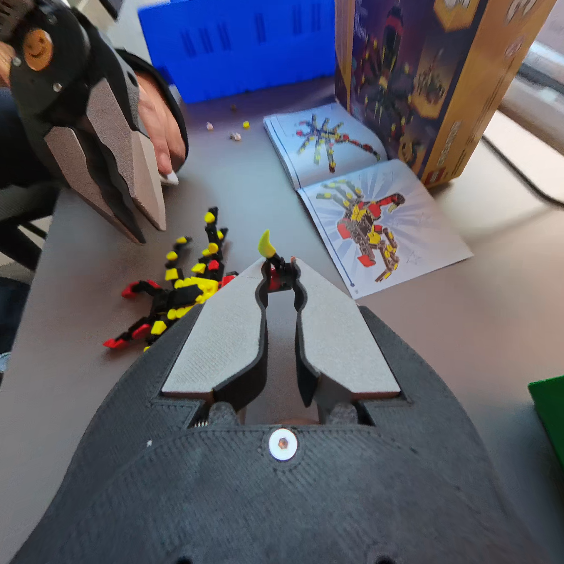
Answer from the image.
### At what distance from the camera does the spot at (325,276) appear, in centimetres? Just the number.
19.9

### Camera-to-spot at (322,113) range, in centimetres? Just the number.
30.3

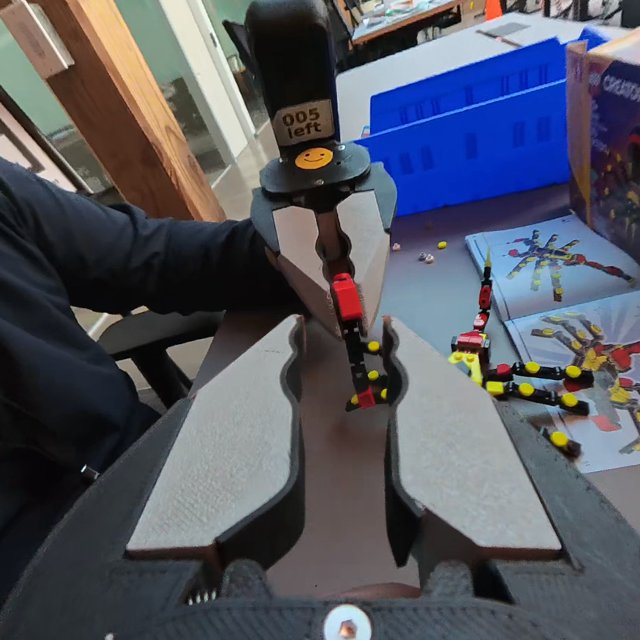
### At what distance from the camera does the spot at (103,502) appear, in centimetres? Just the number.
7.0

### Camera-to-spot at (219,183) range, in centimetres? Just the number.
425.0

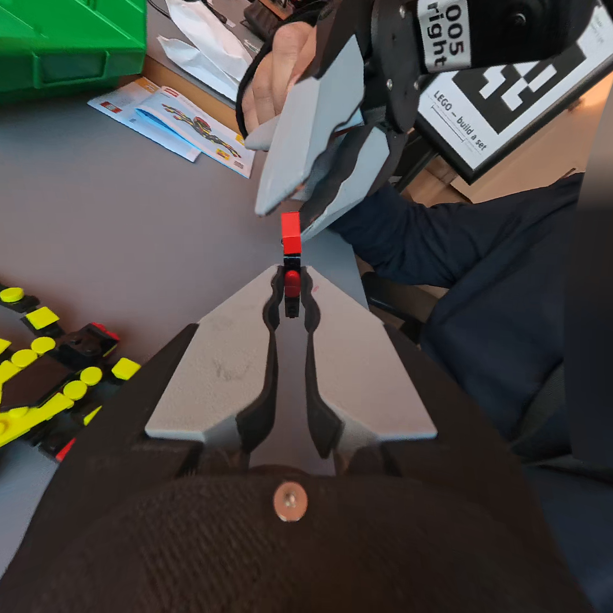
### At what distance from the camera does the spot at (75,367) appear, in centimetres? Just the number.
12.8

### Camera-to-spot at (331,423) range, in centimetres? Just the number.
7.1

